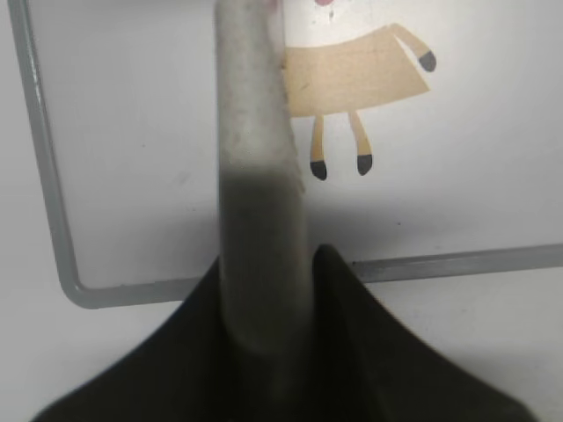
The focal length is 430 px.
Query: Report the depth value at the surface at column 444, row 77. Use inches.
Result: Roughly 5.6 inches.
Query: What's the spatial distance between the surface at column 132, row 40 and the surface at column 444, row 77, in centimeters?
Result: I get 10.9 centimeters.
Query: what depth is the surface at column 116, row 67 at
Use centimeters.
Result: I'd say 15.8 centimeters.
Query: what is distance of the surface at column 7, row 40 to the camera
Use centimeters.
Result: Estimated at 16.6 centimeters.
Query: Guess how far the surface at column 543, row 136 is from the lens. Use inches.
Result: About 5.5 inches.
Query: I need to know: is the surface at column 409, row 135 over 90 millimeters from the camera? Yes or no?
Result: Yes
